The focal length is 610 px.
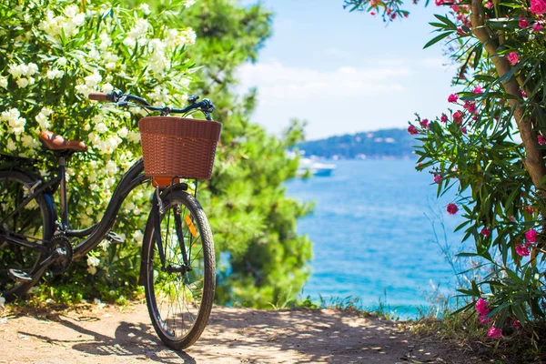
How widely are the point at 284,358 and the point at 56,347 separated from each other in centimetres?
117

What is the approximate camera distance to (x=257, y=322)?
399cm

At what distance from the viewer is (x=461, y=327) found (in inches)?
132

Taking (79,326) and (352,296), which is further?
(352,296)

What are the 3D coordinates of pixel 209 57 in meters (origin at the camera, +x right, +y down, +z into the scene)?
(-1.03, -2.01, 9.84)

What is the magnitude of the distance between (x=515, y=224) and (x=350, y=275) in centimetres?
2310

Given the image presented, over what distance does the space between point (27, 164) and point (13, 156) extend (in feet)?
0.37

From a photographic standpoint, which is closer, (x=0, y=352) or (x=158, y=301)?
(x=0, y=352)

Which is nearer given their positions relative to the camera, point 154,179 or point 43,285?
point 154,179

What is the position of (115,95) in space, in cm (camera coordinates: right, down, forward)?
(-79, -43, 303)

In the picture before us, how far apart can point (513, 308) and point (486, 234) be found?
0.48 meters

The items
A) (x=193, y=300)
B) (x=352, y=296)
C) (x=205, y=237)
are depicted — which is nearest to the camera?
(x=205, y=237)

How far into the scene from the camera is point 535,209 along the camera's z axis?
2.94 metres

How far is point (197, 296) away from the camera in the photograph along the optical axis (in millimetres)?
3240

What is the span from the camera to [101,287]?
4.12 m

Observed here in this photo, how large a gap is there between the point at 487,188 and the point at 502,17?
818 mm

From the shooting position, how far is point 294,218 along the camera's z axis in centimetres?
1299

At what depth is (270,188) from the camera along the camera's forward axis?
42.1 feet

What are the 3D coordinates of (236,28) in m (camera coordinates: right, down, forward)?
(-0.70, -2.92, 11.56)

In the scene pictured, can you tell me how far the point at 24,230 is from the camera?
4.12 m

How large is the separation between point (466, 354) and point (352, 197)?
196 ft

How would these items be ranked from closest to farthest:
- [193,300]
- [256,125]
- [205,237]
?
[205,237]
[193,300]
[256,125]

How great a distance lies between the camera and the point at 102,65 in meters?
4.01
